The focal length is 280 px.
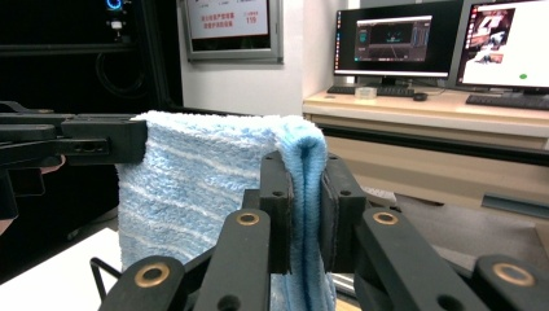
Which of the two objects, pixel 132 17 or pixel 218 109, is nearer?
pixel 132 17

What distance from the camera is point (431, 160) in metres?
1.231

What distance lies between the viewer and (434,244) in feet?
4.847

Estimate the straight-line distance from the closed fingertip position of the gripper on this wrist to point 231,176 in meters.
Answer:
0.045

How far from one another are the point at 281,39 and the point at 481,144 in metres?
0.935

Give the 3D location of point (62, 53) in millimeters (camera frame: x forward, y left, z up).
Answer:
(1166, 882, 424)

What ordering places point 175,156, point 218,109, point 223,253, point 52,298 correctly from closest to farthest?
point 223,253 < point 175,156 < point 52,298 < point 218,109

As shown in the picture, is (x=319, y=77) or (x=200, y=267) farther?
(x=319, y=77)

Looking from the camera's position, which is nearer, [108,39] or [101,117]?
[101,117]

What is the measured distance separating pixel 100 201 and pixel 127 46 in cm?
90.4

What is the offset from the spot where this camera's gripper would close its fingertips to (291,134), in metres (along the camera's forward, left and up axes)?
(-0.022, 0.003, 0.013)

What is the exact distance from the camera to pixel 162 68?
144.9cm

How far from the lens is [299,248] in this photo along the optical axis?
90mm

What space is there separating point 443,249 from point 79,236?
198.5 cm

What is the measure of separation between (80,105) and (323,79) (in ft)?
4.048

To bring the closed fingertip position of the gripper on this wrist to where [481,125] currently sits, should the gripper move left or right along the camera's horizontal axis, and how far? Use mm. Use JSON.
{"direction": "right", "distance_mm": 772}

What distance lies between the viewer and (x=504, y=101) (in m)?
1.172

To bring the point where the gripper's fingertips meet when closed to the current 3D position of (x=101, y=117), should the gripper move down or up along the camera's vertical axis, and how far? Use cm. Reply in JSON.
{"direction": "up", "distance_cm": 2.9}

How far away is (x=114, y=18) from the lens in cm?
132.9

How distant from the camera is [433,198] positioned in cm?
128.2

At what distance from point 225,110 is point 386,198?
1118 millimetres

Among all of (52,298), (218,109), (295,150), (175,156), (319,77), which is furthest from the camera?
(218,109)

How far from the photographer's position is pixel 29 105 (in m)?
1.152

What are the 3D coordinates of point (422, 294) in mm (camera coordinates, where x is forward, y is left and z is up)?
(46, -24, -23)

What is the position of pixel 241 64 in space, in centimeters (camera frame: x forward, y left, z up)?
(151.0, 17.4, 48.9)

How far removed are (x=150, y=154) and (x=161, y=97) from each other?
4.772 ft

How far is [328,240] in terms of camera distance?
0.267 ft
